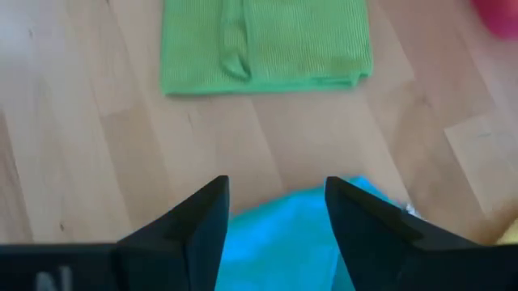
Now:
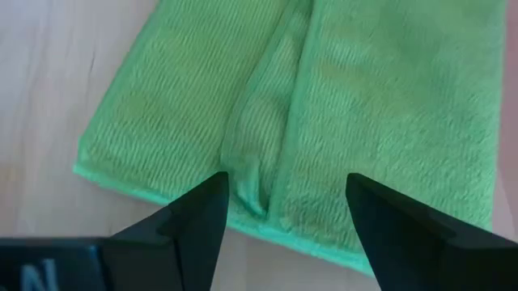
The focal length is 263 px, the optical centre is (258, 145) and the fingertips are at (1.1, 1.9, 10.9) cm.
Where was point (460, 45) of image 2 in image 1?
out of view
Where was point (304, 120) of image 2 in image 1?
[254, 25]
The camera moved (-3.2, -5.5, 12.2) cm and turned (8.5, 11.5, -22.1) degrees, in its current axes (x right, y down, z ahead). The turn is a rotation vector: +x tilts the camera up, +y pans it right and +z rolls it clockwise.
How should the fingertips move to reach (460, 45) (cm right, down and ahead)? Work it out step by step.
Match in image 1: out of view, so can't triangulate
Depth ≈ 14.8 cm
Right of the camera ≈ 11.6 cm
Down from the camera ≈ -5.7 cm
From the fingertips = (right, down, depth) - fingertips = (11.6, -5.7, 14.8) - (1.1, 1.9, 10.9) = (10.5, -7.6, 3.9) cm
If I closed now, would that point be between the fingertips? no
